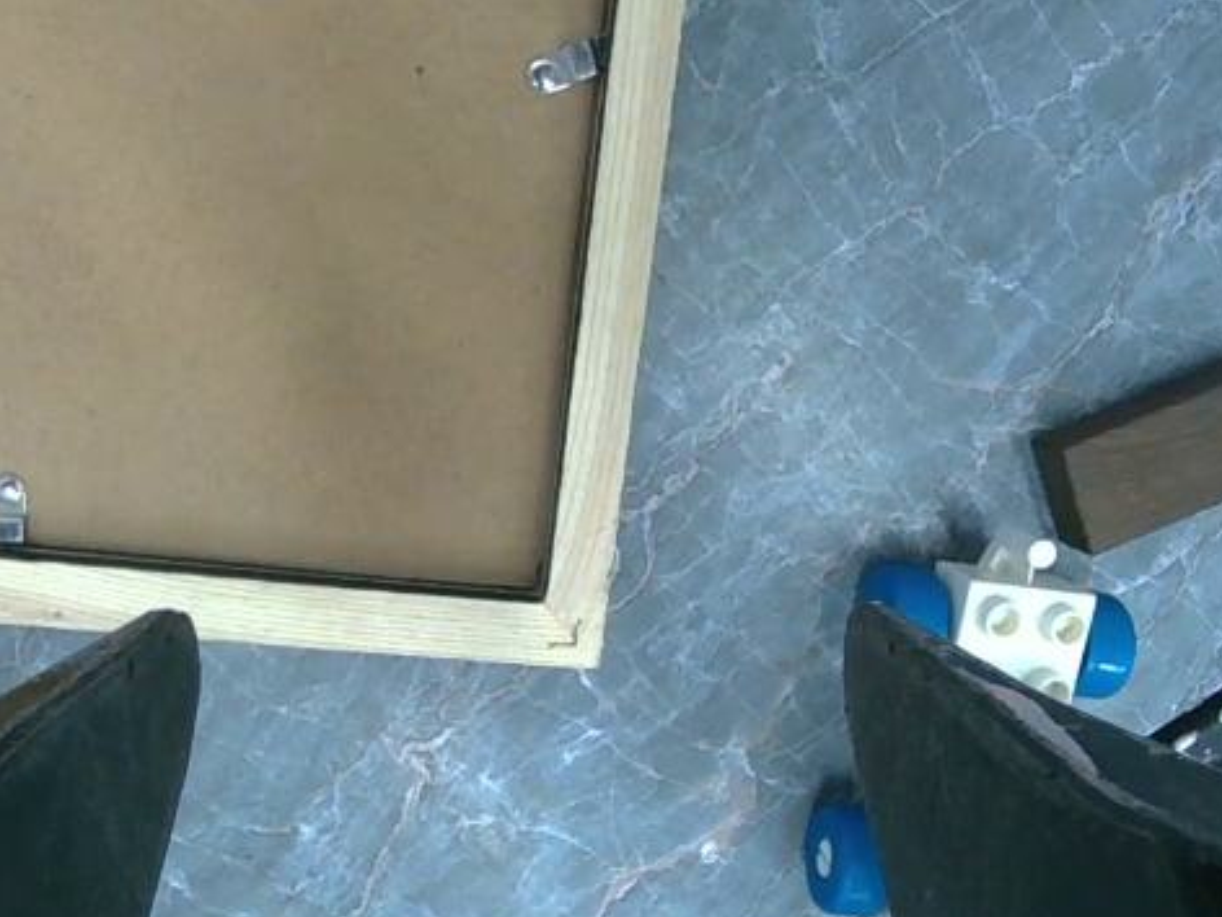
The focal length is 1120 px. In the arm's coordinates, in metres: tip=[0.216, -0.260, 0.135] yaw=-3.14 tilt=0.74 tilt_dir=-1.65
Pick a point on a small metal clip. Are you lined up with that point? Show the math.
Small metal clip: pixel (6, 498)
Where the gripper would land if lowered straight down: (484, 503)
Offset right in the picture ~ -0.108 m
Offset up in the picture ~ 0.003 m
Picture right, in the arm's axes = (cos(yaw), sin(yaw)) = (cos(-3.14), sin(-3.14)) = (-1.000, -0.002)
Picture up, in the arm's axes = (-sin(yaw), cos(yaw)) = (0.002, -1.000)
Move = offset right * picture right + offset up * picture up = -0.108 * (-1.000, -0.002) + 0.003 * (0.002, -1.000) = (0.108, -0.003) m
Target = tip + move = (0.216, -0.260) + (0.108, -0.003) = (0.324, -0.263) m
Length of the move = sqrt(0.108**2 + (-0.003)**2) = 0.108 m
Lined up (within 0.02 m)? 0.108 >= 0.02, so no
